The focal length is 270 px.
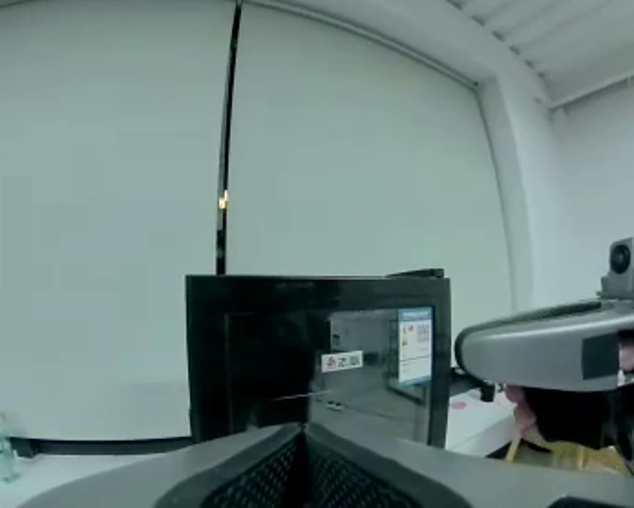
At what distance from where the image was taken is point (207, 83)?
3.419 feet

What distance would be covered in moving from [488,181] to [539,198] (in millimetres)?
394

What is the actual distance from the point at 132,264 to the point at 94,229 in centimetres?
18.9

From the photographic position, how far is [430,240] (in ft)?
4.517

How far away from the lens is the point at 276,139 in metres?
1.146

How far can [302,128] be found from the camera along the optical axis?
1.201 meters

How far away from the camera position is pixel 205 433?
0.782 ft

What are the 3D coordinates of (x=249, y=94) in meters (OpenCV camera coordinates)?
(-0.285, -0.714, 1.132)

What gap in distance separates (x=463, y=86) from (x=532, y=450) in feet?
8.061

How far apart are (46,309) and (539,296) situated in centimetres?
242.1

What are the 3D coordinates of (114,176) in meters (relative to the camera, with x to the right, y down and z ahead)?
(-0.718, -0.300, 0.842)

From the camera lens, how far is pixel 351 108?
132.7 centimetres

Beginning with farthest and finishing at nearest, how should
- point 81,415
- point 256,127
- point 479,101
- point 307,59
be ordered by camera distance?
1. point 479,101
2. point 307,59
3. point 256,127
4. point 81,415

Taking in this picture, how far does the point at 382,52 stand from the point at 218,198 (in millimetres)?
1380

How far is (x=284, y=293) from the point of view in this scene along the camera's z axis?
11.76 inches

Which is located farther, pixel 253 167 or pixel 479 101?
pixel 479 101

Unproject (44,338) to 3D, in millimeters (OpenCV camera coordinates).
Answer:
(-919, 261, 654)

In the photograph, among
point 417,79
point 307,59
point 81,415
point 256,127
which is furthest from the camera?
point 417,79

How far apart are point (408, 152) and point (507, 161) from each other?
82.9cm

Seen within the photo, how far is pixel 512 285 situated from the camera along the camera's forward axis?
1569mm

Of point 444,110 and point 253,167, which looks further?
point 444,110

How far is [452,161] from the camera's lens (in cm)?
155.1

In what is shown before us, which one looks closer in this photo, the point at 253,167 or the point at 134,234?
the point at 134,234
